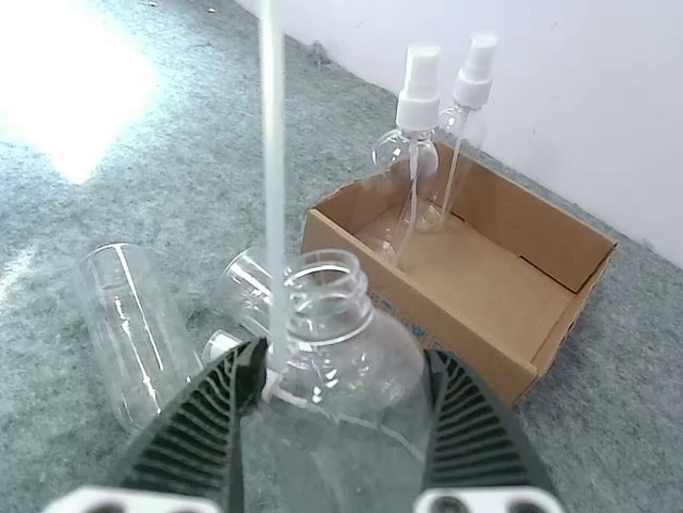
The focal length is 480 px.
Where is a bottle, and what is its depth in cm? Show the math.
Location: (407, 146)
Opposite edges: (376, 145), (438, 160)
Size in pixels = √((438 − 376)² + (160 − 145)²) = 64 px
Real size ≈ 3.9 cm
Distance from the camera = focal length × real size ÷ size in pixels = 480 × 3.9 ÷ 64 = 29.2 cm
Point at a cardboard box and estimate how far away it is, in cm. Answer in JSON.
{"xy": [494, 289], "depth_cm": 35.8}
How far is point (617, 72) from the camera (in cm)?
41.1
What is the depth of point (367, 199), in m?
0.348
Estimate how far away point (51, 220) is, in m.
0.311
